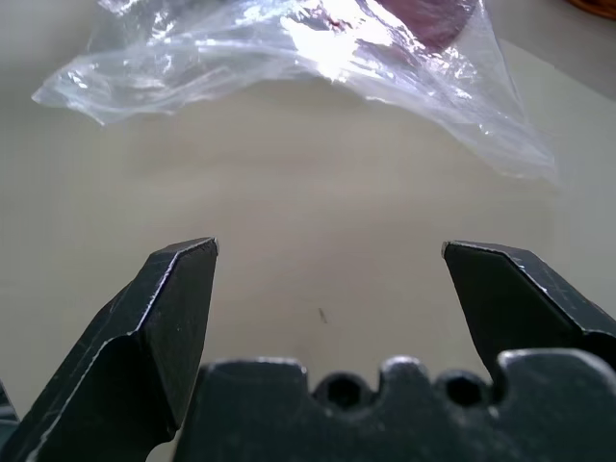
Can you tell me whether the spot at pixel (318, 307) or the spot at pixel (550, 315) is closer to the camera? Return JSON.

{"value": "spot at pixel (550, 315)"}

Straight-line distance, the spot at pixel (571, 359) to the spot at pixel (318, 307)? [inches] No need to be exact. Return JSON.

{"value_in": 4}

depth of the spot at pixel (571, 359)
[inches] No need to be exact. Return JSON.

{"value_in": 2}

